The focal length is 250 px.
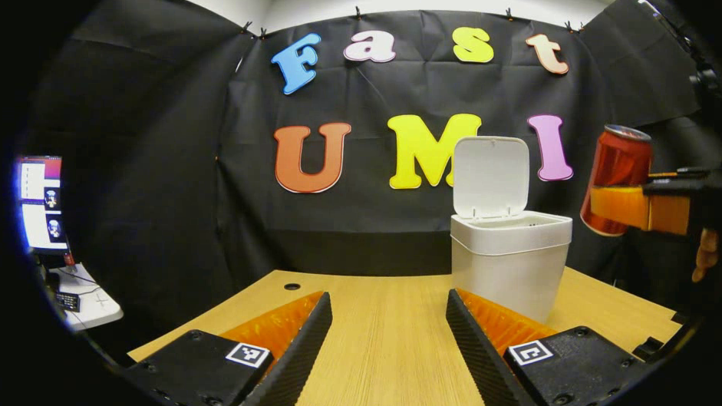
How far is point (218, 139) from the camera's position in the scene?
0.824 m

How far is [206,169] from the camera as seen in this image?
0.782m

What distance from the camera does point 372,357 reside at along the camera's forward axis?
13.95 inches

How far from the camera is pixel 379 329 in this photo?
1.466ft

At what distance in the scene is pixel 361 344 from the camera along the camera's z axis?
39.5 centimetres

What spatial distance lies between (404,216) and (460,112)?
18.74 inches

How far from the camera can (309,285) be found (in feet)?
2.260

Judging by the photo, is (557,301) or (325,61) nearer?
(557,301)

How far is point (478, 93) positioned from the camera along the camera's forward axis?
774 mm

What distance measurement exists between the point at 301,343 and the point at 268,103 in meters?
0.976

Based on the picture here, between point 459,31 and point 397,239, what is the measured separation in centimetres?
104.2

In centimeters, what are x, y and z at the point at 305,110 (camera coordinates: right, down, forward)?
(-21.3, -38.2, 83.6)

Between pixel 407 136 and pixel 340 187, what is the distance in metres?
0.305

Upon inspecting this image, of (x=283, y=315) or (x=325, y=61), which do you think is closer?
(x=283, y=315)

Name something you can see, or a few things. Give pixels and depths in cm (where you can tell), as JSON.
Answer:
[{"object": "tabletop", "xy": [387, 364], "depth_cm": 33.1}, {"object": "white garbage bin", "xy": [510, 260], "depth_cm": 28.3}, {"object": "can", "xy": [616, 179]}]

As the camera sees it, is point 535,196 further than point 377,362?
Yes

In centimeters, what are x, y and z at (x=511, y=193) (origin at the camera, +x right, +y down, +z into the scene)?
(32.1, -2.2, 45.5)

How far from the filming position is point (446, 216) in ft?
2.456
